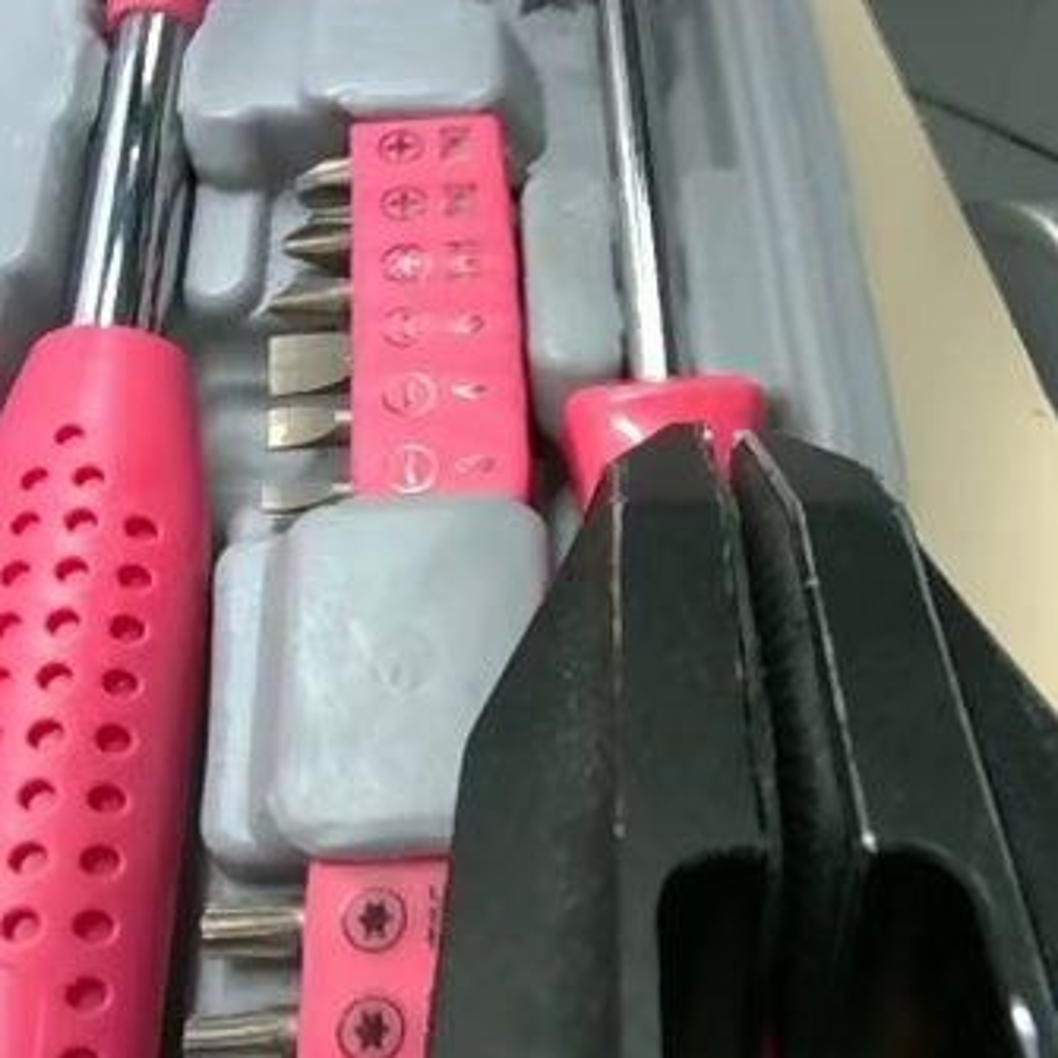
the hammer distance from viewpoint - 9.1 cm.
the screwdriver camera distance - 12.7 cm.
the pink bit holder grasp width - 1.6 cm.
